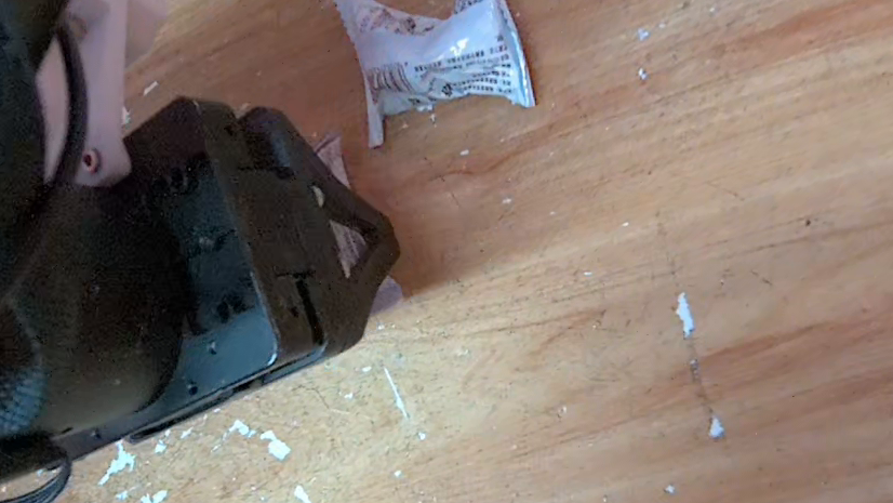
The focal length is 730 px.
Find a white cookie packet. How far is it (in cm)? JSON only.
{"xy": [428, 58], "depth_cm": 25.4}
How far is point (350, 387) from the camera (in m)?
0.270
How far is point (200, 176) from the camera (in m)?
0.183
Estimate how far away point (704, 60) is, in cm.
24.3
